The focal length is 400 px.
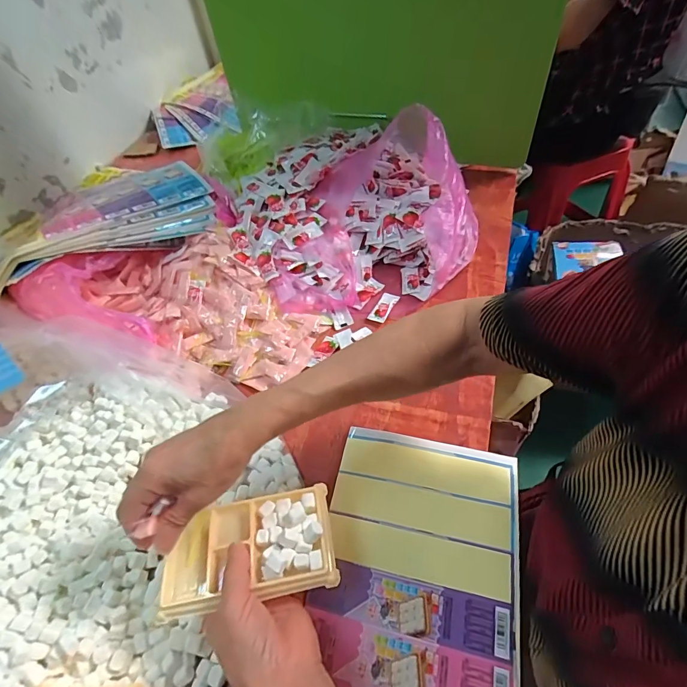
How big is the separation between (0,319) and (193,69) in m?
1.02

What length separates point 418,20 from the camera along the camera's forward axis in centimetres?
52.5

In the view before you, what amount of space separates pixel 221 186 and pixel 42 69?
513mm

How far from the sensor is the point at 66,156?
0.88m

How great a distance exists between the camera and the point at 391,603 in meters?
0.34

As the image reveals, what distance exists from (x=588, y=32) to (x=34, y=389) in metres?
1.25

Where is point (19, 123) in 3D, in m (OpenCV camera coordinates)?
(-0.638, -0.434, 0.786)

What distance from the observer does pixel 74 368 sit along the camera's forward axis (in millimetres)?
507

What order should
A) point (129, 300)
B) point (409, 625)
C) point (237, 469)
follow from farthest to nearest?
point (129, 300), point (409, 625), point (237, 469)

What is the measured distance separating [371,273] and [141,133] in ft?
2.69

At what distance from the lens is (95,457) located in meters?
0.43

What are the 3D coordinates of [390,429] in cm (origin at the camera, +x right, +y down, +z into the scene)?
(5.3, 9.6, 44.7)

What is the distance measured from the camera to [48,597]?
343 millimetres

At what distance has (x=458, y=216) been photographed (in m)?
0.56

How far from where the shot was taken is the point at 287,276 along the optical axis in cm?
57.6

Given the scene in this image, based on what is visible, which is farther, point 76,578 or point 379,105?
point 379,105

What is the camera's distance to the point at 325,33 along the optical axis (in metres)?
0.67

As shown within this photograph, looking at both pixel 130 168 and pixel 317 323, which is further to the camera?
pixel 130 168

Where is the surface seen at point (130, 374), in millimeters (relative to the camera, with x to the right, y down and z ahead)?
(-263, 38, 494)

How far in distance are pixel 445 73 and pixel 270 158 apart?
1.091 feet

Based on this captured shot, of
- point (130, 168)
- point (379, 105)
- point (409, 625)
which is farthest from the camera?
point (130, 168)

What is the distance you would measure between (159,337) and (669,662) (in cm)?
55.6

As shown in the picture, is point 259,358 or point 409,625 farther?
point 259,358
